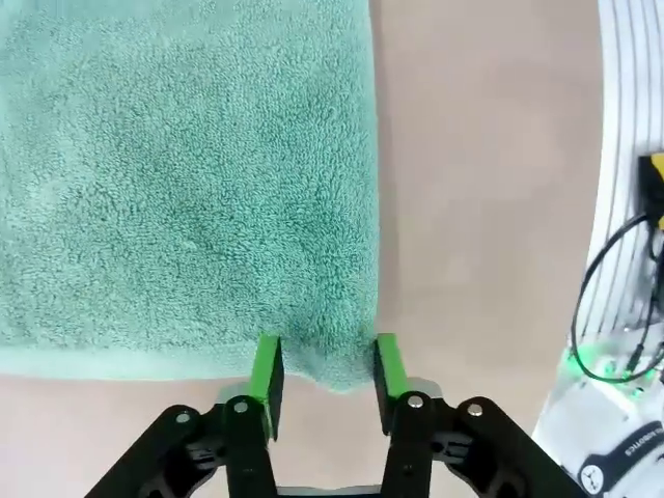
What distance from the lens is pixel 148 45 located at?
0.110 meters

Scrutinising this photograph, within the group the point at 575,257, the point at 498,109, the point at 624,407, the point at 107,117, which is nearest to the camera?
the point at 107,117

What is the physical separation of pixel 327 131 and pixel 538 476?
124 millimetres

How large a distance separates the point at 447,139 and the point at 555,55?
0.072 meters

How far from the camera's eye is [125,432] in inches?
6.82

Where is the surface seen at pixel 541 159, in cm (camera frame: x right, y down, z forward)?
(9.6, -4.4, 15.0)

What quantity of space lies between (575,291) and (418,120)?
0.422 feet

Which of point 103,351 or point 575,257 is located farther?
point 575,257

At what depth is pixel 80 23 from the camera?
0.333ft

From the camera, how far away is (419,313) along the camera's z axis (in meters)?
0.167

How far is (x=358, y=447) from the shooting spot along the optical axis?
0.192 m

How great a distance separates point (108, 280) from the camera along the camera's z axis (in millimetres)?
137

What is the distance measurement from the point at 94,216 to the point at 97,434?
13.5cm

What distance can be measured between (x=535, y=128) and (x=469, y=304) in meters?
0.088

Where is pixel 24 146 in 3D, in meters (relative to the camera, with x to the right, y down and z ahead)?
(-0.126, -0.045, 0.113)

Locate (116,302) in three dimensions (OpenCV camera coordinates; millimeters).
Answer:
(-91, 20, 141)

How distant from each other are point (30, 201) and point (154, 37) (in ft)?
0.276

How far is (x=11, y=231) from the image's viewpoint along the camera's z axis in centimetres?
12.3

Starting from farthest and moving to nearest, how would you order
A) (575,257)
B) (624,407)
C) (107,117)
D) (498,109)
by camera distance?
(624,407) → (575,257) → (498,109) → (107,117)

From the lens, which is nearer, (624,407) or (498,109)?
(498,109)

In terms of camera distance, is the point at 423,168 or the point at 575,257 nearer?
the point at 423,168

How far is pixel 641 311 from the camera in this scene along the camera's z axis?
14.43 inches

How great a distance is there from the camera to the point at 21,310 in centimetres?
13.3
